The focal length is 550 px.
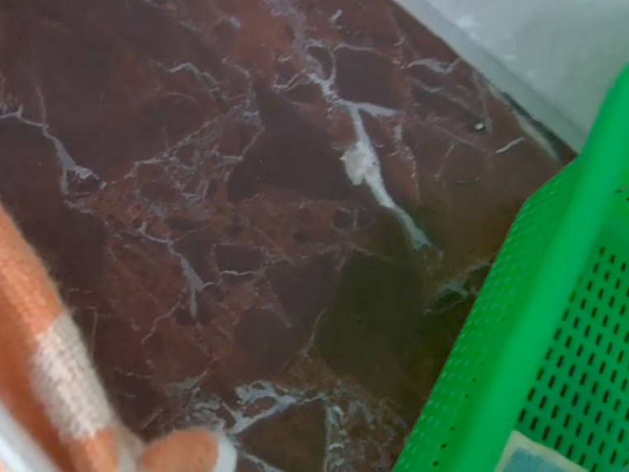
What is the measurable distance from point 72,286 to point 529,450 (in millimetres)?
222

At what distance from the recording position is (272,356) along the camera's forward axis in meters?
0.290

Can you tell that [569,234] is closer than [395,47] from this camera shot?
Yes

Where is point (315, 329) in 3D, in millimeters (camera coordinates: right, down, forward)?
(-2, 45, 304)

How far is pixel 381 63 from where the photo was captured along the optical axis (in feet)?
1.199

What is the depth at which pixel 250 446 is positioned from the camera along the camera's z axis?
27.4cm

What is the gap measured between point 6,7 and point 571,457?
365mm

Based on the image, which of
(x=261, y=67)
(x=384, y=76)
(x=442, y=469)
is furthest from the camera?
(x=384, y=76)

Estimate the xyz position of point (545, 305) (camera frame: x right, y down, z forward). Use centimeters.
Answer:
(7.3, 2.2, 23.0)

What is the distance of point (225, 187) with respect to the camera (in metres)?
0.303

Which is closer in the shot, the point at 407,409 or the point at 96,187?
the point at 96,187

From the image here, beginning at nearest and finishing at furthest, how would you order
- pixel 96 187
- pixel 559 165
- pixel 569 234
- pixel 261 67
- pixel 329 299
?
pixel 569 234
pixel 96 187
pixel 329 299
pixel 261 67
pixel 559 165

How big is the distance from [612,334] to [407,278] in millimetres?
108

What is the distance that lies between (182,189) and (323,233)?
7.9 cm

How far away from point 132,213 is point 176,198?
2.5 cm

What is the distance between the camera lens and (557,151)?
395 mm

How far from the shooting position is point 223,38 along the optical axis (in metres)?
0.327

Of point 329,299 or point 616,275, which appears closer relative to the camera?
point 329,299

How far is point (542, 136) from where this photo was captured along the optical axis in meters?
0.395

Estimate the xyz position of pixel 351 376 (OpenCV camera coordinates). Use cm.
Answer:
(1.5, 6.6, 30.5)

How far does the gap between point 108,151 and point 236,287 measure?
0.096 meters

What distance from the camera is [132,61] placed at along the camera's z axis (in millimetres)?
300

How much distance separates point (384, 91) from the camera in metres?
0.361
